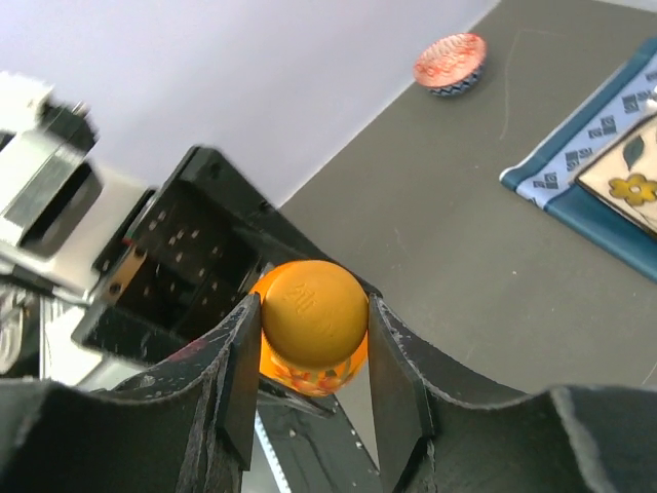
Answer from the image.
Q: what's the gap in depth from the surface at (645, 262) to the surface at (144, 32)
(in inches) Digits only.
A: 5.2
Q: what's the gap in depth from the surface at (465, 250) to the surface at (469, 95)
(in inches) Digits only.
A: 4.8
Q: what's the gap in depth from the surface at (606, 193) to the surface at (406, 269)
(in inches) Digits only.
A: 4.4
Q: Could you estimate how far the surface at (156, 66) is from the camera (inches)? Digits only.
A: 23.3
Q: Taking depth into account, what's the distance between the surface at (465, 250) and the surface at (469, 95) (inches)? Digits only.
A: 11.5
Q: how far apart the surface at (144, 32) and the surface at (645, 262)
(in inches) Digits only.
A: 27.4
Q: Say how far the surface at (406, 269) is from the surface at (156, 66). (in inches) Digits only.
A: 18.7
